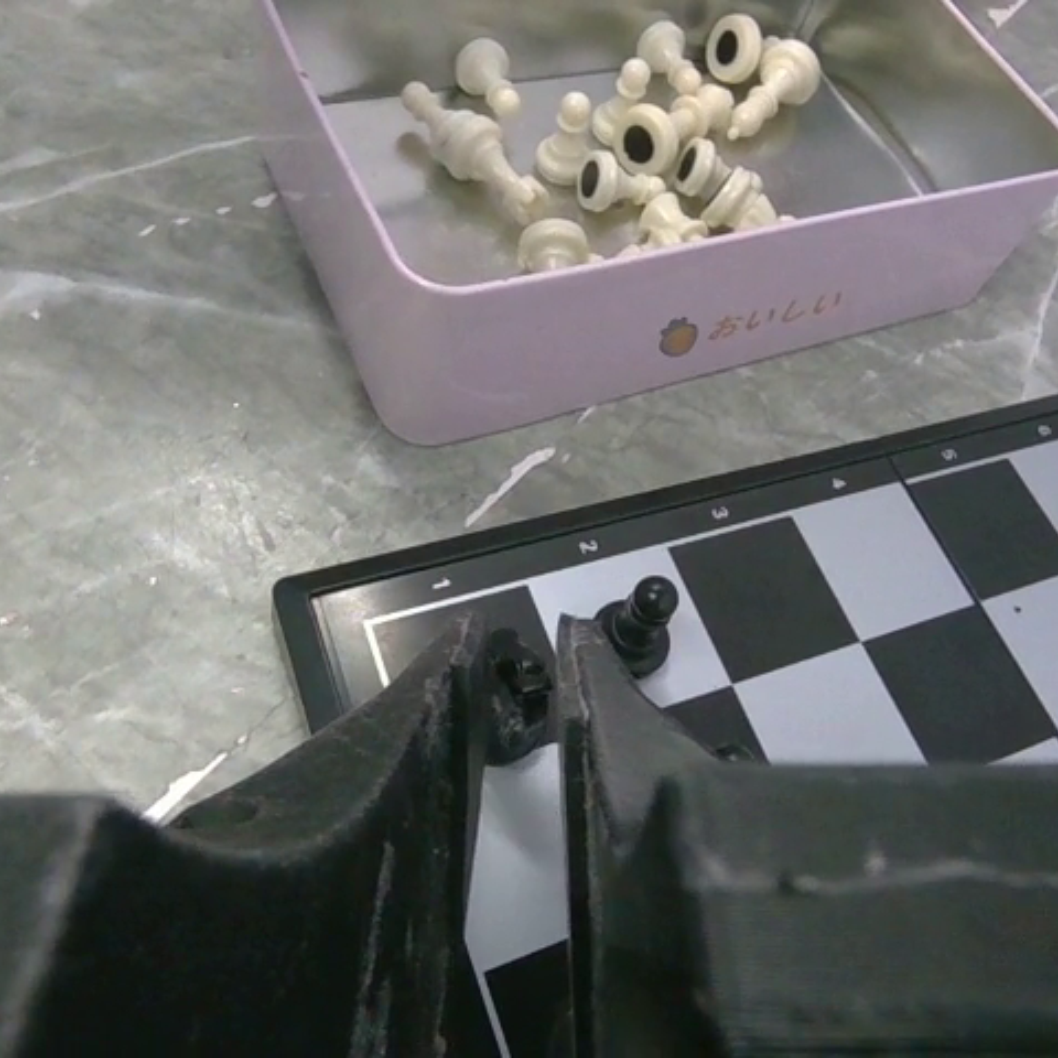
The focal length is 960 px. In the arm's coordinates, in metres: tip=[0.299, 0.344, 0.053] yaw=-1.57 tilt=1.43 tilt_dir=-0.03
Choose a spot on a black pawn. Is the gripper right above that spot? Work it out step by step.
Black pawn: pixel (633, 618)
Spot straight below the gripper: (494, 706)
Gap right in the image ≈ 0.023 m
Gap up in the image ≈ 0.014 m
Image right, in the arm's axes = (cos(yaw), sin(yaw)) = (cos(-1.57), sin(-1.57)) = (0.001, -1.000)
Image up, in the arm's axes = (-sin(yaw), cos(yaw)) = (1.000, 0.001)
Move = gap right * image right + gap up * image up = 0.023 * (0.001, -1.000) + 0.014 * (1.000, 0.001) = (0.014, -0.023) m
Goal = tip + move = (0.299, 0.344) + (0.014, -0.023) = (0.313, 0.321) m
Distance to move = sqrt(0.014^2 + (-0.023)^2) = 0.027 m
Lined up (within 0.02 m)? 0.027 >= 0.02, so no
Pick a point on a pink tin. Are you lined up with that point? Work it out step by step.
Pink tin: pixel (920, 166)
Spot straight below the gripper: (494, 706)
Gap right in the image ≈ 0.127 m
Gap up in the image ≈ 0.189 m
Image right, in the arm's axes = (cos(yaw), sin(yaw)) = (cos(-1.57), sin(-1.57)) = (0.001, -1.000)
Image up, in the arm's axes = (-sin(yaw), cos(yaw)) = (1.000, 0.001)
Move = gap right * image right + gap up * image up = 0.127 * (0.001, -1.000) + 0.189 * (1.000, 0.001) = (0.189, -0.127) m
Goal = tip + move = (0.299, 0.344) + (0.189, -0.127) = (0.488, 0.217) m
Distance to move = sqrt(0.189^2 + (-0.127)^2) = 0.228 m
Lined up (within 0.02 m)? 0.228 >= 0.02, so no
